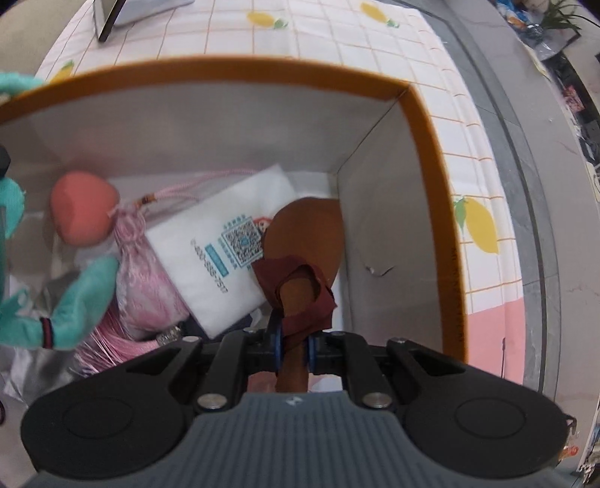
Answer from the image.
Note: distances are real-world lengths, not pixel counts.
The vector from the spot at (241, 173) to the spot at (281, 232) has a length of 6.5 centimetres.
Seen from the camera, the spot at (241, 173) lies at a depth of 19.8 centimetres.
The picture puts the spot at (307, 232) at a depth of 16.4 centimetres.
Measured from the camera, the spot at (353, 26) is 26.2 centimetres away.
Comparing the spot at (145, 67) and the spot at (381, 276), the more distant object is the spot at (381, 276).
